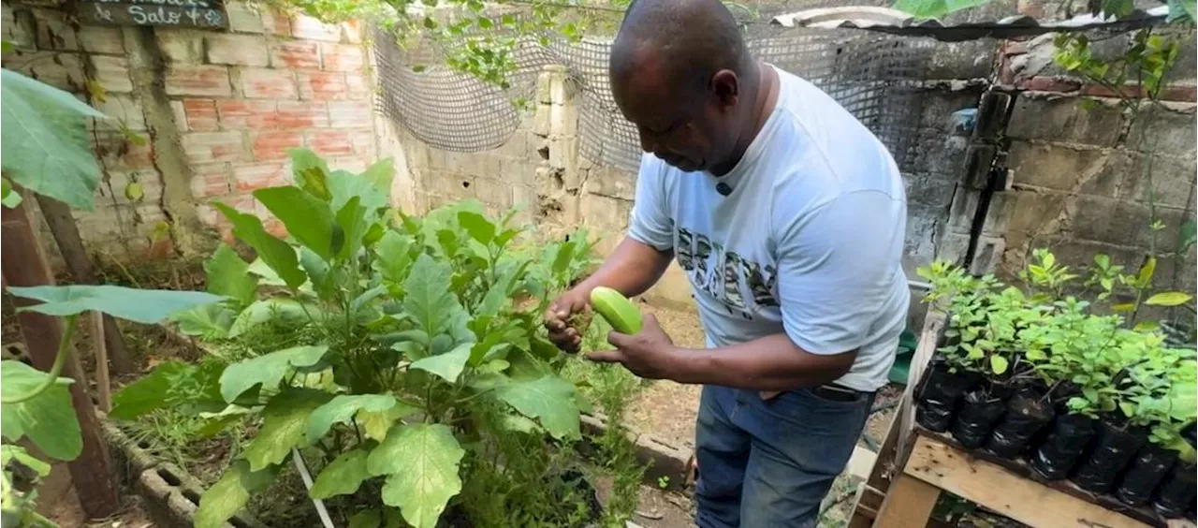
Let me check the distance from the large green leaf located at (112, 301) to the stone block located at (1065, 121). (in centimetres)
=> 244.5 cm
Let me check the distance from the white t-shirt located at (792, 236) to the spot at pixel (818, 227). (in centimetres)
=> 5.0 cm
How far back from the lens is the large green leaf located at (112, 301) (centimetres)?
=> 67.9 cm
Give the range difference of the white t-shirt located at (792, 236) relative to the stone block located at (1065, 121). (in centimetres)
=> -99.5 cm
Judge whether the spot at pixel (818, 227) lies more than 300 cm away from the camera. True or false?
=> False
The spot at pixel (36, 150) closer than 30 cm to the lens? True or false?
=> False
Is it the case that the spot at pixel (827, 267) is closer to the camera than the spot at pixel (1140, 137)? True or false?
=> True
